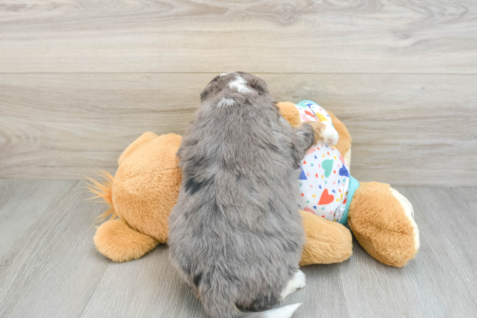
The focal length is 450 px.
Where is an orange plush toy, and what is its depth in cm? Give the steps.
Location: (159, 195)
Opposite edges: (89, 188), (410, 224)
Apparent size = √((410 - 89)² + (224 - 188)²) = 323 px
True size ≈ 42.0 cm
Distance from the camera = focal length · true size / apparent size = 450 · 42.0 / 323 = 58.5 cm
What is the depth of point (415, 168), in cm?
72.4
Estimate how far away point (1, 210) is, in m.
0.71
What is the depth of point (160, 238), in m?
0.60
